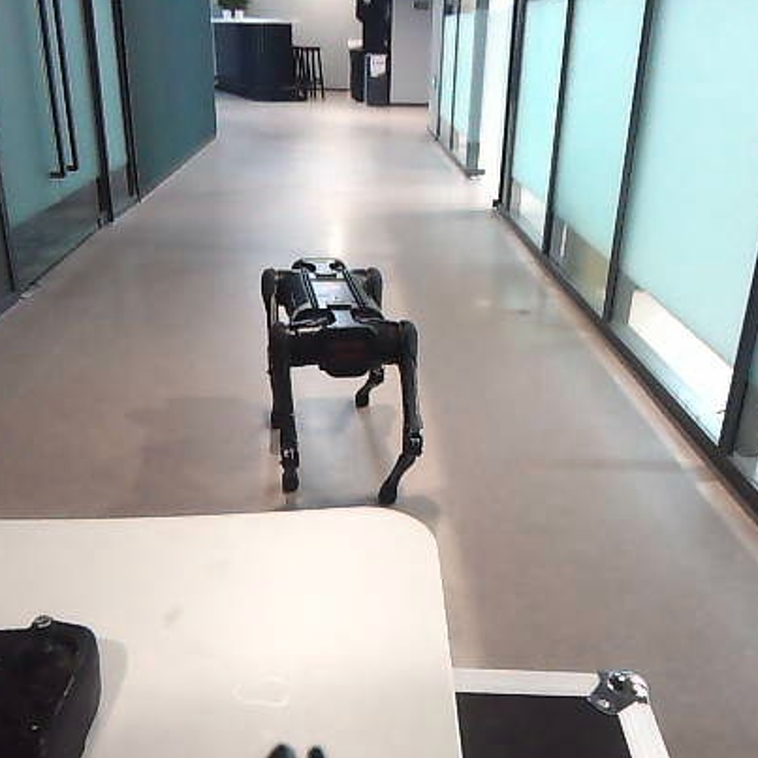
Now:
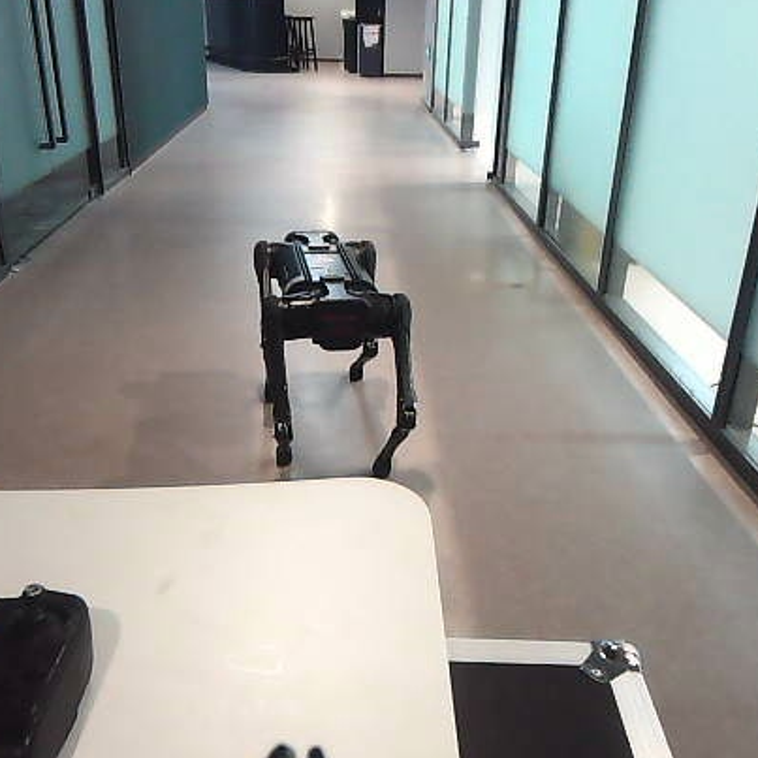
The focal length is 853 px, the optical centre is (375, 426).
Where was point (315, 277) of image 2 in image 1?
[322, 304]
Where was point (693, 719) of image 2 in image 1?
[702, 750]
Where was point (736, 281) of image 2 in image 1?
[741, 309]
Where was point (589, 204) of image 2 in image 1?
[594, 231]
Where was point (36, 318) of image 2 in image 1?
[45, 345]
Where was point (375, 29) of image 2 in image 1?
[381, 59]
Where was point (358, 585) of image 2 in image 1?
[364, 616]
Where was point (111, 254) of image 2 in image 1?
[120, 282]
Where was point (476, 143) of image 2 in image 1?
[482, 171]
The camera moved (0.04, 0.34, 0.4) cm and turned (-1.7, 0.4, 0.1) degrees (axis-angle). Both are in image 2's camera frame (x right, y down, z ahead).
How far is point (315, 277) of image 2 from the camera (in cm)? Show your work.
Match in image 1: (322, 304)
Lens distortion: small
Without the rotation = (322, 304) rotated by (1.7, -0.4, -0.1) degrees = (316, 278)
Disparity in x = 316 - 315 = 1 px, too small to triangulate
Depth by eye ≈ 188.0 cm
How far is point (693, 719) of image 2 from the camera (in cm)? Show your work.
Match in image 1: (702, 750)
Lens distortion: small
Without the rotation = (702, 750) rotated by (1.7, -0.4, -0.1) degrees = (692, 720)
Disparity in x = 692 - 693 = -1 px, too small to triangulate
Depth by eye ≈ 132.7 cm
